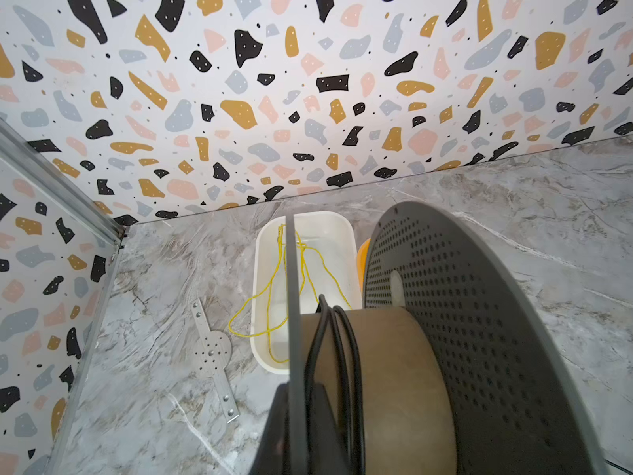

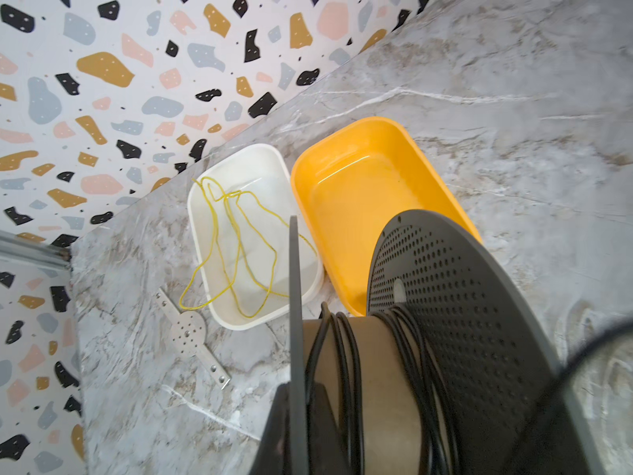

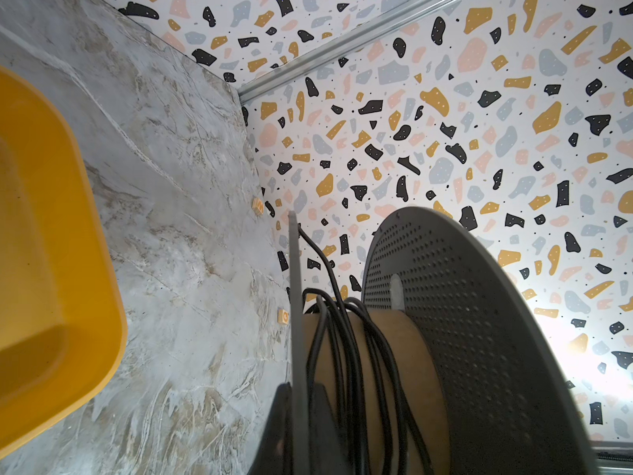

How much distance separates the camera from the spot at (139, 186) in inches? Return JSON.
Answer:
{"estimate_in": 13.8}
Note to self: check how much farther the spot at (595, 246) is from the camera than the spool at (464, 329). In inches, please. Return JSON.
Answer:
{"estimate_in": 21.2}
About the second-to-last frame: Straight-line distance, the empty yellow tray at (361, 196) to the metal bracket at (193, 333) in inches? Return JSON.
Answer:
{"estimate_in": 12.7}
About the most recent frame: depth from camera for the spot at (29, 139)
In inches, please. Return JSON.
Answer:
{"estimate_in": 8.8}
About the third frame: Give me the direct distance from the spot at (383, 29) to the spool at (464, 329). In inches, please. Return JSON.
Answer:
{"estimate_in": 27.8}
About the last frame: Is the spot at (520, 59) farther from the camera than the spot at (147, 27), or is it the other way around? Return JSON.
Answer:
{"estimate": "spot at (520, 59)"}
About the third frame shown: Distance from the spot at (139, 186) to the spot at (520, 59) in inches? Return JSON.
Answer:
{"estimate_in": 30.3}
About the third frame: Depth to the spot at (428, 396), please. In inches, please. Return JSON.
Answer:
{"estimate_in": 4.4}
